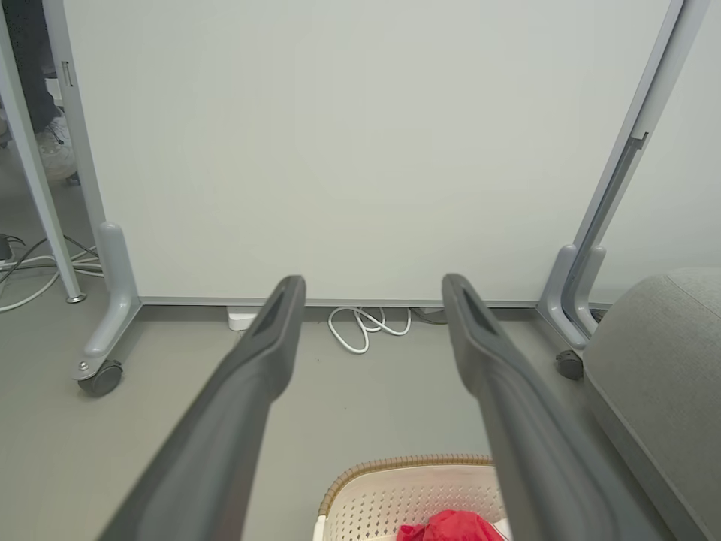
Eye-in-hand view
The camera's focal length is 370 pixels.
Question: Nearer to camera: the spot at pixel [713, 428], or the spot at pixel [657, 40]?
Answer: the spot at pixel [713, 428]

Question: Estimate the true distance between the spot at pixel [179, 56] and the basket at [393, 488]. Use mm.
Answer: around 682 millimetres

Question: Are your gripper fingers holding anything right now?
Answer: No, nothing is between them.

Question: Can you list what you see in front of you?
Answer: I see a white board on a wheeled stand, a basket with something red in it, white cables on the floor, and a grey upholstered piece on the right.

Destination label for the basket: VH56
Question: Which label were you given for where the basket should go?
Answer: The basket should go to the spot labelled VH56.

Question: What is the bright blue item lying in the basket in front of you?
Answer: The item in the basket is red, not blue, and it looks like crumpled fabric.

